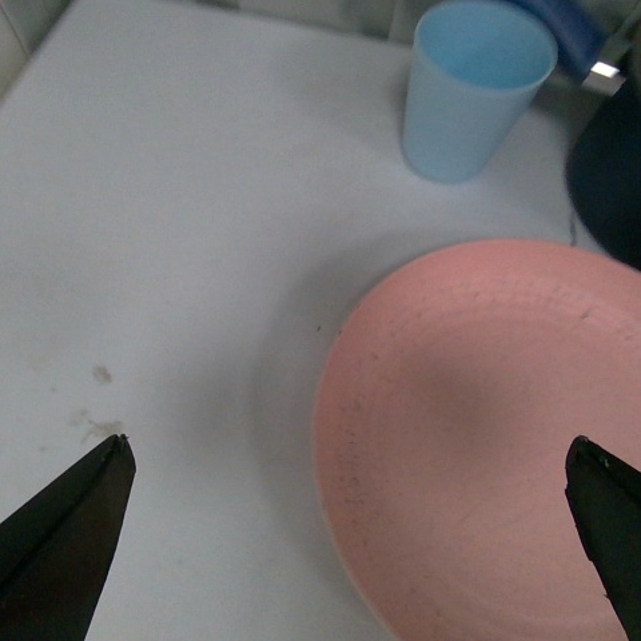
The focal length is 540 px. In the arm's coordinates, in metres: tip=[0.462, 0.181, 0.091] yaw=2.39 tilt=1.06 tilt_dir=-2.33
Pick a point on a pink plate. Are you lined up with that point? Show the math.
Pink plate: at (496, 350)
Where the gripper would land if lowered vertically: (293, 559)
Offset right in the picture ~ 0.113 m
Offset up in the picture ~ 0.109 m
Picture right, in the arm's axes = (cos(yaw), sin(yaw)) = (cos(2.39), sin(2.39)) = (-0.731, 0.683)
Picture up, in the arm's axes = (-sin(yaw), cos(yaw)) = (-0.683, -0.731)
Move = offset right * picture right + offset up * picture up = 0.113 * (-0.731, 0.683) + 0.109 * (-0.683, -0.731) = (-0.157, -0.002) m
New position = tip + move = (0.462, 0.181) + (-0.157, -0.002) = (0.305, 0.179) m
Length of the move = sqrt((-0.157)**2 + (-0.002)**2) = 0.157 m
Lined up (within 0.02 m)? 0.157 >= 0.02, so no
